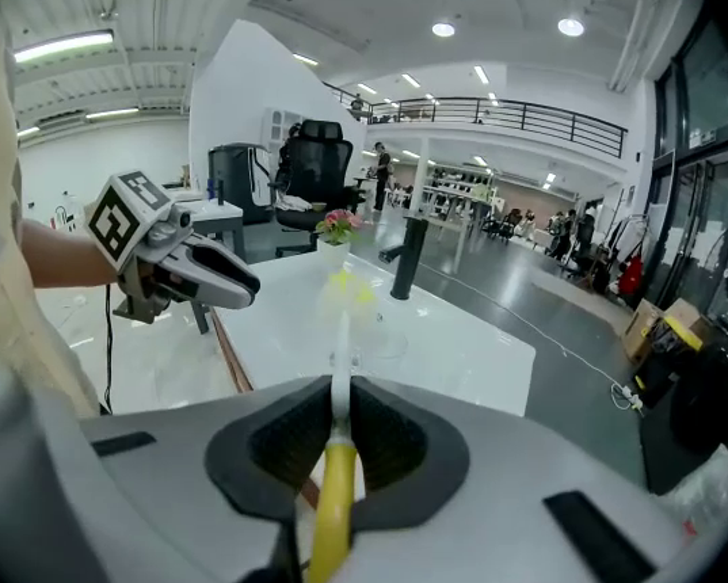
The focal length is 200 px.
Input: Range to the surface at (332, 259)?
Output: around 528 mm
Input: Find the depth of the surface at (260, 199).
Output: around 2445 mm
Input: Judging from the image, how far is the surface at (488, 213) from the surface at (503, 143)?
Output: around 1875 mm
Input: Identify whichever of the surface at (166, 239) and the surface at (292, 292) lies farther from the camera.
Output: the surface at (292, 292)
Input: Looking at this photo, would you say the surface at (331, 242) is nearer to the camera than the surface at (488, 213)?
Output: yes
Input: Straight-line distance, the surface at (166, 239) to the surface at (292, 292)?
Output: around 284 mm
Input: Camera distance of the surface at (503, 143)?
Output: around 3818 mm
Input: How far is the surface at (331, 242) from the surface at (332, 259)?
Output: around 47 mm
